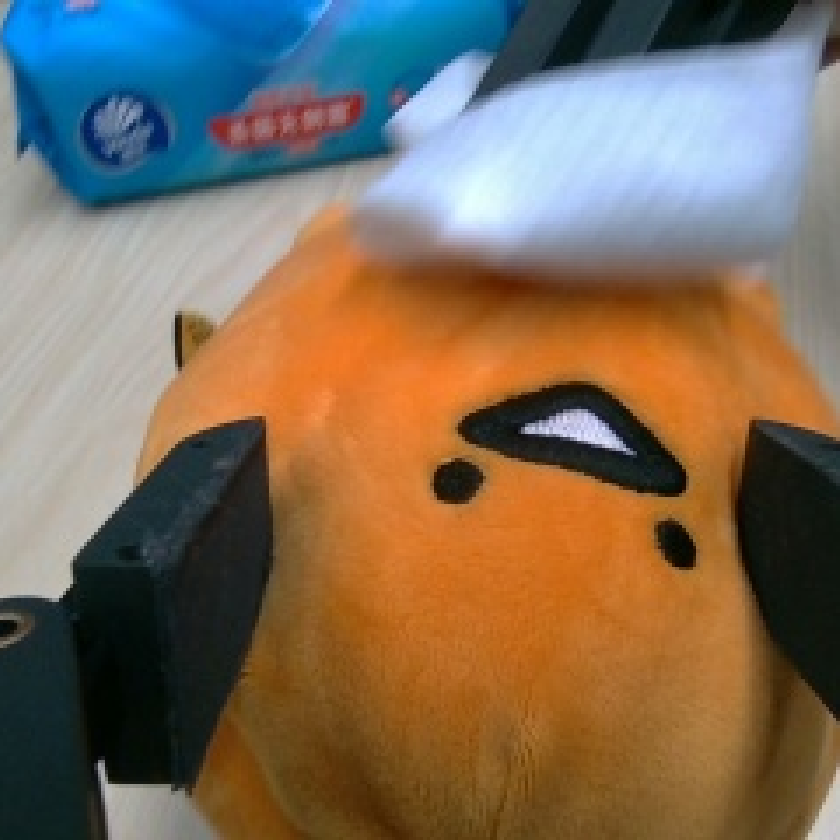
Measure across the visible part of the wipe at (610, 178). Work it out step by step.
Actual size ≈ 5.9 cm
Edges: (364, 244), (811, 126)
Size in pixels = √((811 - 364)² + (244 - 126)²) = 462 px
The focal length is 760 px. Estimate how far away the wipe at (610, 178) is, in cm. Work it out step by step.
Depth = focal length · actual size / size in pixels = 760 · 5.9 / 462 = 9.7 cm
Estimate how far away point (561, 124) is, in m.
0.092
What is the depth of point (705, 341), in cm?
9.6
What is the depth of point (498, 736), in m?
0.075
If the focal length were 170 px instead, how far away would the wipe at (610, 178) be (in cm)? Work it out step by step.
Depth = focal length · actual size / size in pixels = 170 · 5.9 / 462 = 2.2 cm
